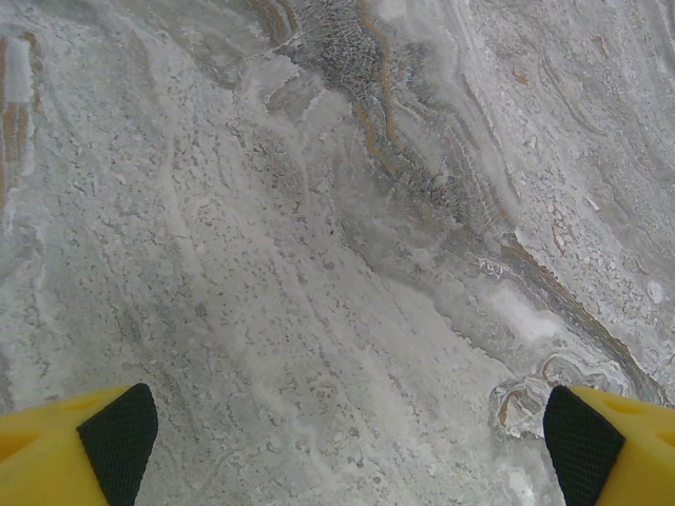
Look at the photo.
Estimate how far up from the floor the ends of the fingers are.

42 mm

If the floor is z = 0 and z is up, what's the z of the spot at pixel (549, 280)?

0 mm

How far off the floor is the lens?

133 mm

